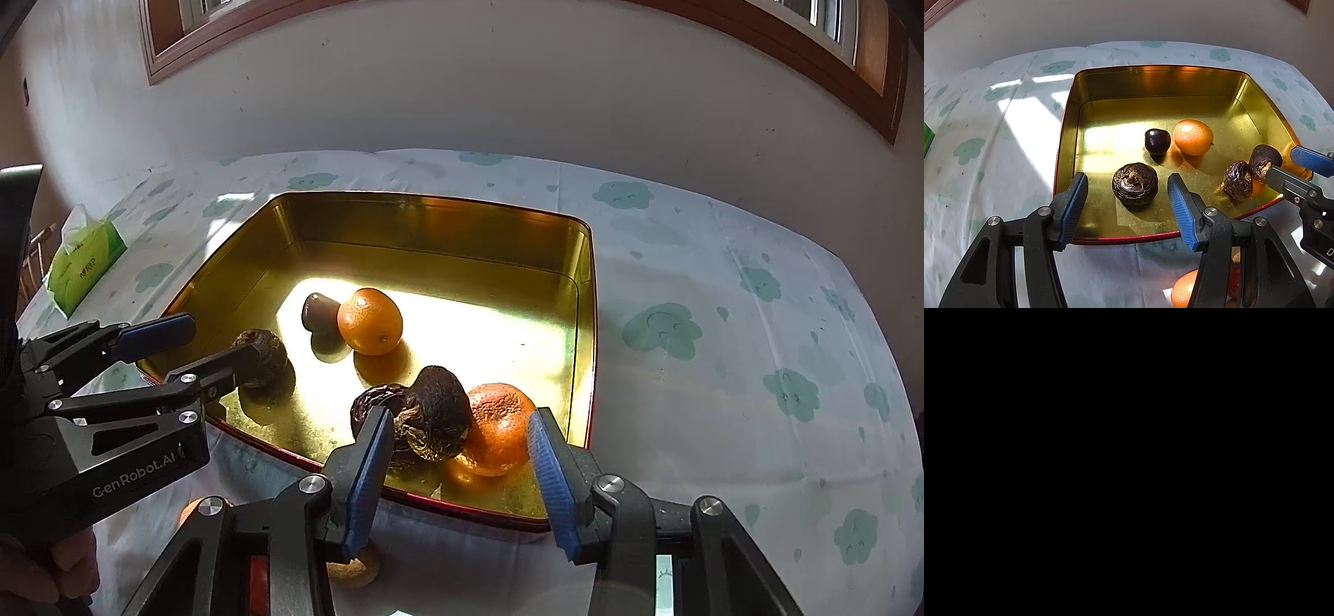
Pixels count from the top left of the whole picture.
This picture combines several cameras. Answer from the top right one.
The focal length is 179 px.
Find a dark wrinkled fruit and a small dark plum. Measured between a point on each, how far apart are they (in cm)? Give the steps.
Dark wrinkled fruit: pixel (1134, 187), depth ≈ 13.3 cm
Small dark plum: pixel (1156, 140), depth ≈ 16.7 cm
Difference across the image ≈ 4.1 cm
Depth difference = 16.7 - 13.3 = 3.4 cm
Distance = √(difference across the image² + depth difference²) = √(4.1² + 3.4²) = 5.3 cm
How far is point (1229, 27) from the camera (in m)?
0.44
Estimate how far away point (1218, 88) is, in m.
0.23
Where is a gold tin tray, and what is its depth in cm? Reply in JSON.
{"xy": [1155, 83], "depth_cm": 22.2}
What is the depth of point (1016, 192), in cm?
14.8
